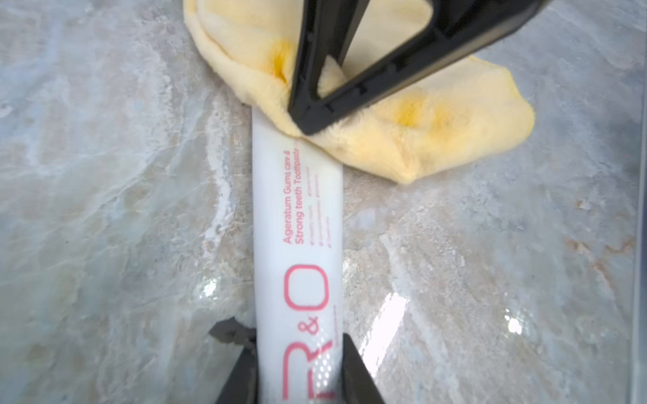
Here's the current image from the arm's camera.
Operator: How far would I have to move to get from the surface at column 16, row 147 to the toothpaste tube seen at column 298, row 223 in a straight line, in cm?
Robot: about 12.3 centimetres
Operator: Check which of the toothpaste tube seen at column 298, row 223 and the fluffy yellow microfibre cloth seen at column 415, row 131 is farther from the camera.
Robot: the fluffy yellow microfibre cloth
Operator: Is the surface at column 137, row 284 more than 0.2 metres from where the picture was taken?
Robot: no
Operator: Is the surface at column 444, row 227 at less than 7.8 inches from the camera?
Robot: yes
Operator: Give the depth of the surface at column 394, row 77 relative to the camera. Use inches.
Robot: about 3.4 inches
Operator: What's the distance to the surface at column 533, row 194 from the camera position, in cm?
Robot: about 16.5 centimetres
